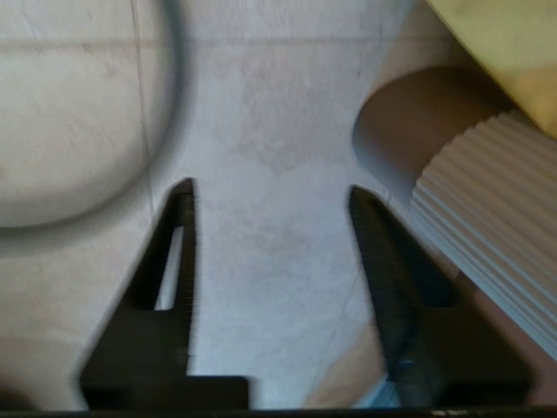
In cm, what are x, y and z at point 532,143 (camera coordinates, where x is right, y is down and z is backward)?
(17.5, -4.5, -27.4)

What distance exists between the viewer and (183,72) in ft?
0.941

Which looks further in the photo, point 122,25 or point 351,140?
point 351,140

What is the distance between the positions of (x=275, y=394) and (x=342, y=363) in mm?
154

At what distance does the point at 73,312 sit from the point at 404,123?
388 millimetres

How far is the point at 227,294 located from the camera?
19.34 inches

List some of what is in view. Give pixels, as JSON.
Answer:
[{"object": "hoop", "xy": [20, 240]}]

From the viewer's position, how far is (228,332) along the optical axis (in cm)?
54.3

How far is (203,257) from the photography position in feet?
1.409

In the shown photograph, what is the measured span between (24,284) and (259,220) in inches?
9.80

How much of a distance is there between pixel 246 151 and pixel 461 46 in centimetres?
24.3

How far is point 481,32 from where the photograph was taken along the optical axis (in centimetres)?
26.2

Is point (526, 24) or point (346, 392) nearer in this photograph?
point (526, 24)

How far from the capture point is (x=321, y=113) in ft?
1.230

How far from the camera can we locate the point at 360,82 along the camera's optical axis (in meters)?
0.371

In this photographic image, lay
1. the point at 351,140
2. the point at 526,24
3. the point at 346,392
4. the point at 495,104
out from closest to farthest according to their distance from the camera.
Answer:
the point at 526,24
the point at 495,104
the point at 351,140
the point at 346,392

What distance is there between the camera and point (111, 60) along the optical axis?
0.259m

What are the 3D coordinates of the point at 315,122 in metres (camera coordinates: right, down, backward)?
(0.035, -0.086, -0.380)
